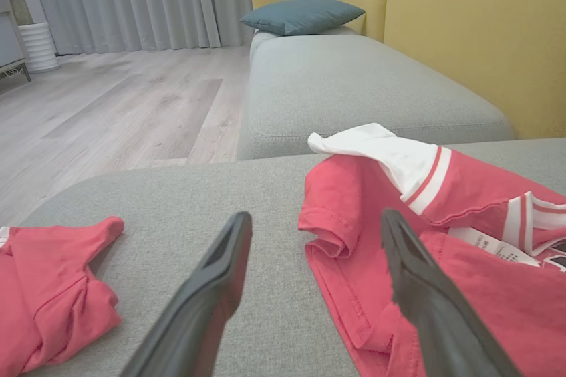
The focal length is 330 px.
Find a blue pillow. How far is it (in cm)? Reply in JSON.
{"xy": [303, 16], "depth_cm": 154.2}
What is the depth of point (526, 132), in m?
0.682
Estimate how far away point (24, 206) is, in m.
0.997
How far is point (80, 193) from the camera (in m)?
0.391
